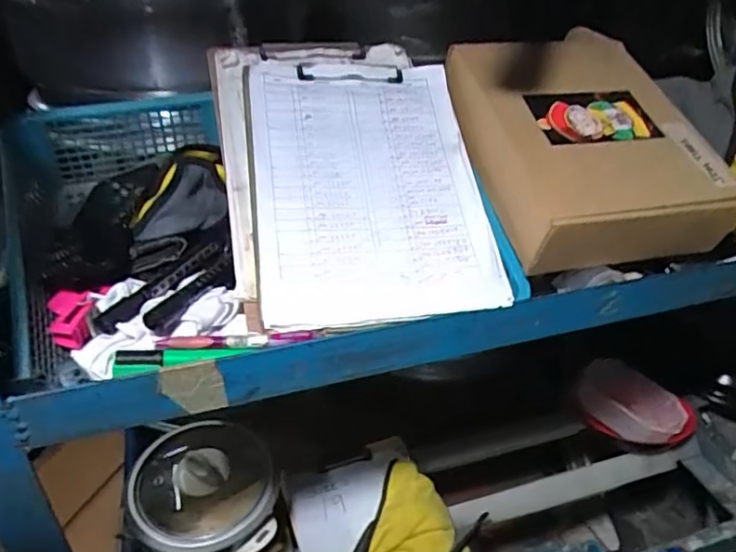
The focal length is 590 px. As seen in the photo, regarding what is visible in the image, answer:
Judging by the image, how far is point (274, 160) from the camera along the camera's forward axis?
0.578 meters

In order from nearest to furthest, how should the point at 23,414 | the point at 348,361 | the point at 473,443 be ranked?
1. the point at 23,414
2. the point at 348,361
3. the point at 473,443

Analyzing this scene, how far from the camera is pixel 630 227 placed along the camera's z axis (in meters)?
0.524

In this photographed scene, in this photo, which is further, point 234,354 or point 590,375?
point 590,375

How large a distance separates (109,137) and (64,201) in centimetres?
8.4

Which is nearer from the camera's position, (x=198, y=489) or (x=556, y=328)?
(x=556, y=328)

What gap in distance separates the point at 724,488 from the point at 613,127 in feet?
2.669

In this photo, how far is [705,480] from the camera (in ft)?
3.575

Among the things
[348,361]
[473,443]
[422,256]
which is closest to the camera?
[348,361]

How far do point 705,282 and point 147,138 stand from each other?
59.5 cm

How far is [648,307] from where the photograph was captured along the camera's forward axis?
580 millimetres

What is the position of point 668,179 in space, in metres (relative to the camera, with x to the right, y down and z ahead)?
(0.292, -0.093, 0.576)

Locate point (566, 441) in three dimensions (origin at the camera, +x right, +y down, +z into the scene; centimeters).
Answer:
(38.3, 32.0, 114.3)

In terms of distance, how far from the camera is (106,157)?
0.657 metres

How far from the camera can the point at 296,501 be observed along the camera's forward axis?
1010mm

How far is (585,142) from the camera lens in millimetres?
570

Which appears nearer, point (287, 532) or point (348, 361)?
point (348, 361)

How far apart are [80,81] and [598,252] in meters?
0.807

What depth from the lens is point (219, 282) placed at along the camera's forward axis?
1.685ft

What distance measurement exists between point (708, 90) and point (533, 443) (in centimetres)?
70.3

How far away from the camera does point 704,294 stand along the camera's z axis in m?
0.591

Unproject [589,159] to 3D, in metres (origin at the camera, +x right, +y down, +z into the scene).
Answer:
(0.216, -0.114, 0.577)

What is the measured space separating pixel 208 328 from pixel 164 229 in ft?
0.458
